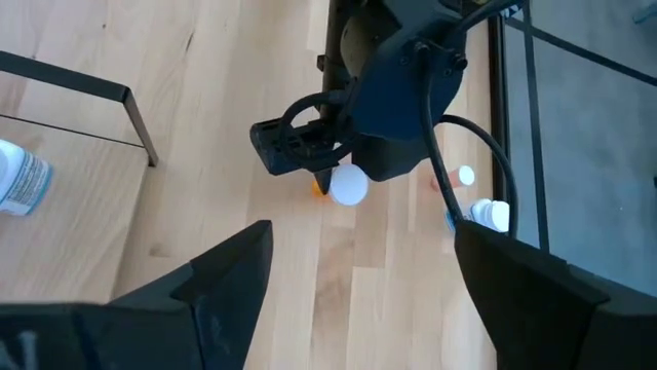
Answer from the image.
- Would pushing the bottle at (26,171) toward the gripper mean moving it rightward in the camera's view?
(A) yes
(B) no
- A
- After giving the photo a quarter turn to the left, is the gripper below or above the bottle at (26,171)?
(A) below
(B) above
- B
